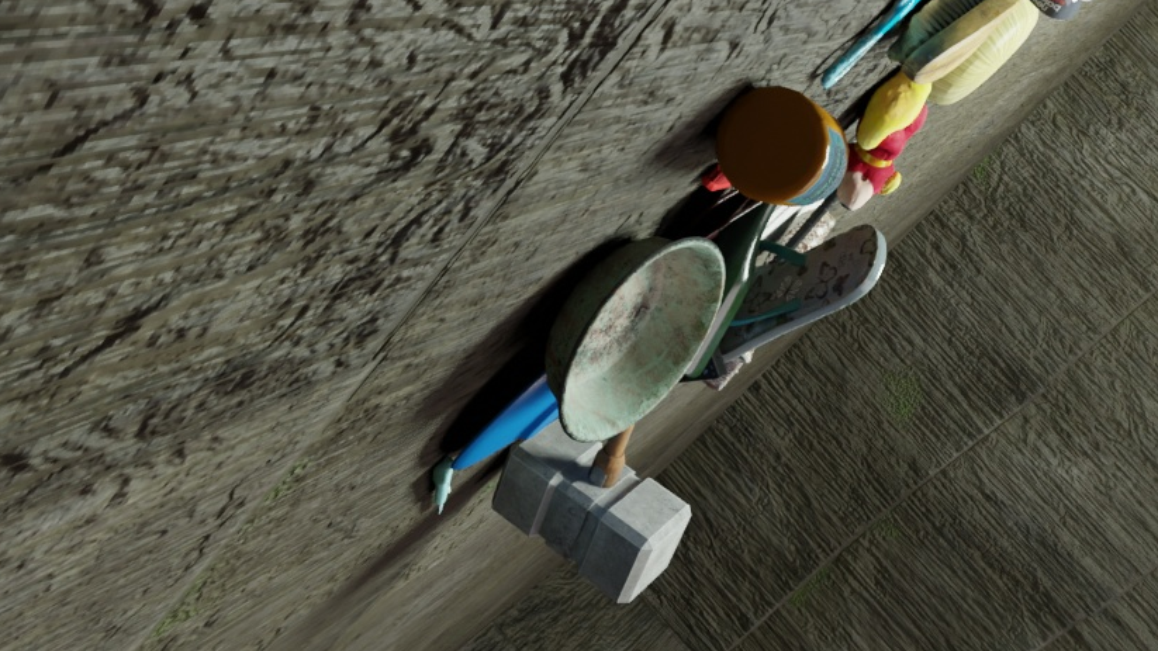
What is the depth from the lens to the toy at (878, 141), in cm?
111.8
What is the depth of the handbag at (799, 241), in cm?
127.7
